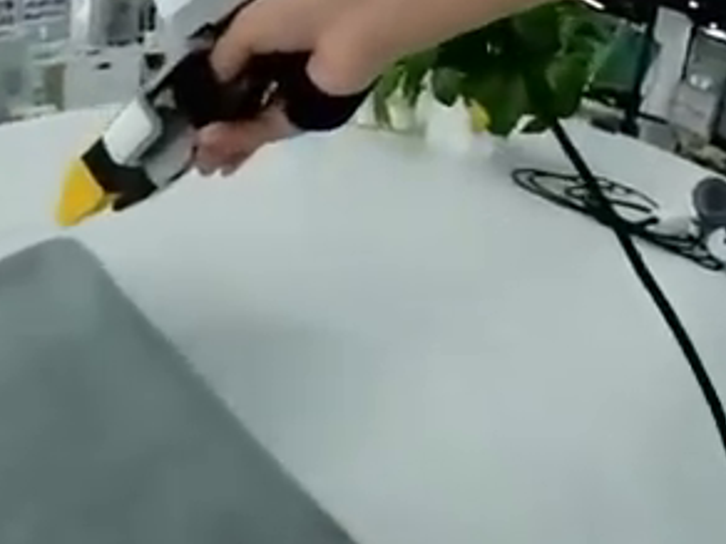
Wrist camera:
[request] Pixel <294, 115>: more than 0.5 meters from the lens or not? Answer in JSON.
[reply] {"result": false}
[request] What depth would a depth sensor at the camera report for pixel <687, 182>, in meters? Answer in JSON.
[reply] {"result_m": 1.070}
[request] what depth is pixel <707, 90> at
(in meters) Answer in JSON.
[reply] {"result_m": 5.122}
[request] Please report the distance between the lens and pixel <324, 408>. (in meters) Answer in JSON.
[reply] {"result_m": 0.252}
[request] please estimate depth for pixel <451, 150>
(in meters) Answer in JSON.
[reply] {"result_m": 0.809}
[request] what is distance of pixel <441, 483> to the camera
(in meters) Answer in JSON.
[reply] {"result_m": 0.216}
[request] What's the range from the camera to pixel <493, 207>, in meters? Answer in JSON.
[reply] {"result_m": 0.581}
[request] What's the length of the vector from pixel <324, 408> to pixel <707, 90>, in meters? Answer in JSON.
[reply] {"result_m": 6.809}
